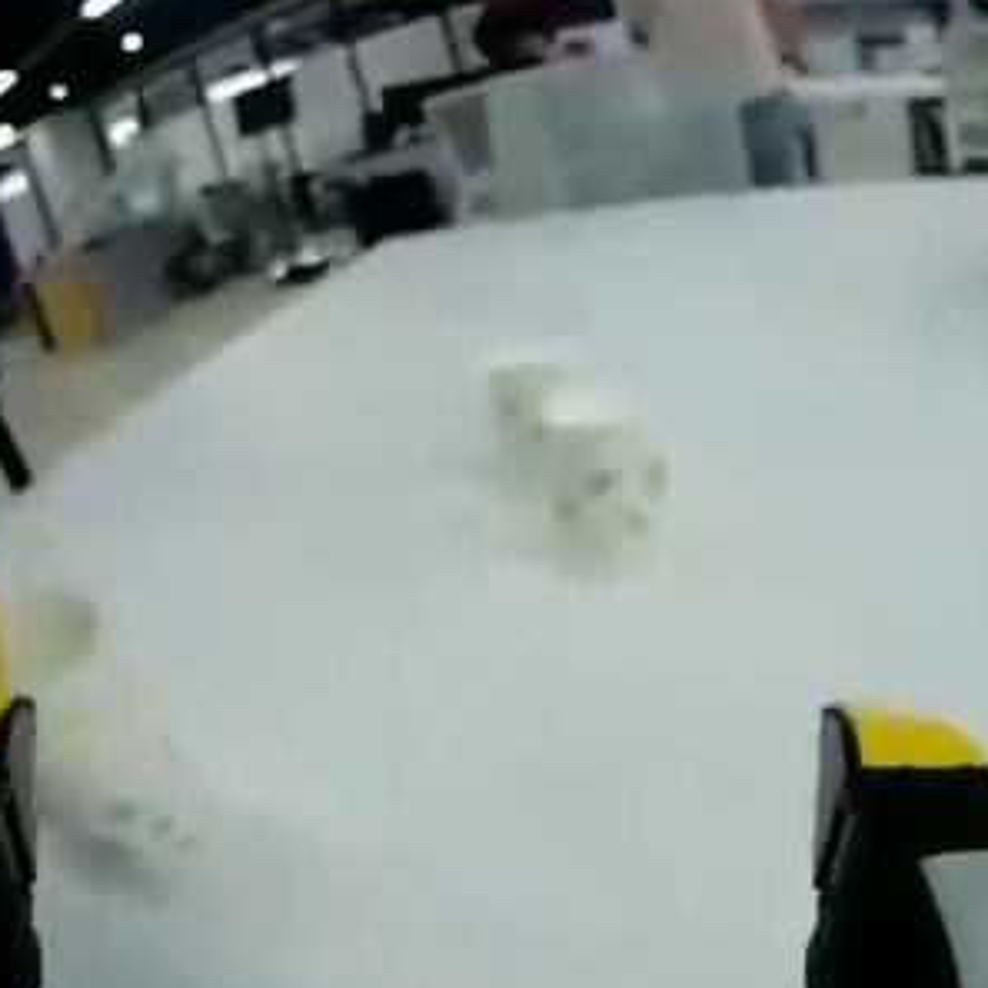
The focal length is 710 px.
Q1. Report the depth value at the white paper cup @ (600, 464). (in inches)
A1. about 12.3 in

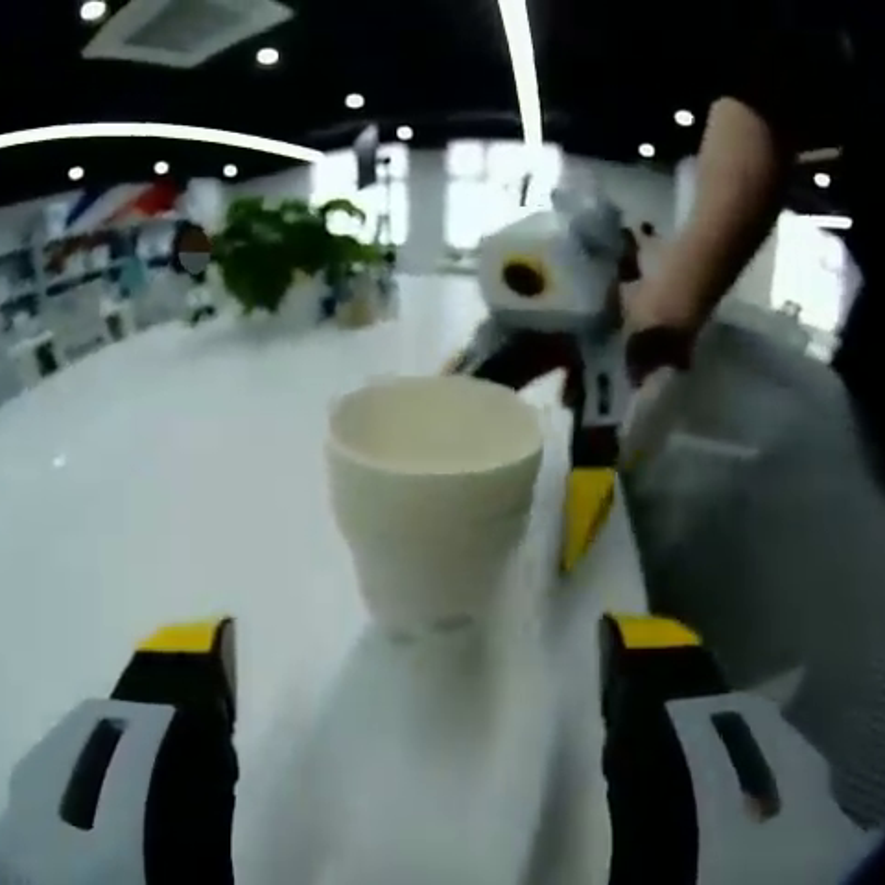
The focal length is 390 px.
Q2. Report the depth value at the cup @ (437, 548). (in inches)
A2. about 4.5 in

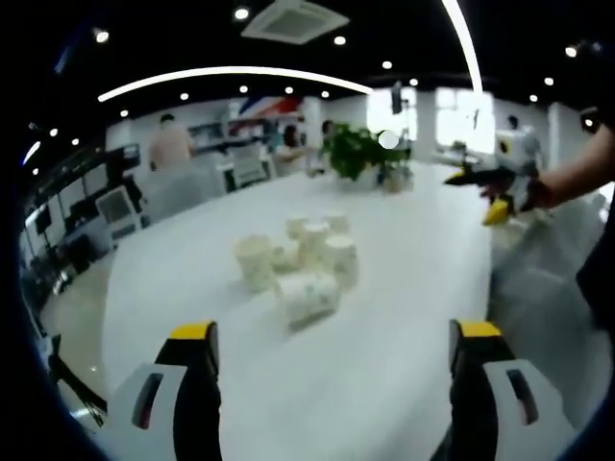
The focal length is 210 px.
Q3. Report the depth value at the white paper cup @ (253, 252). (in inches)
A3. about 12.7 in

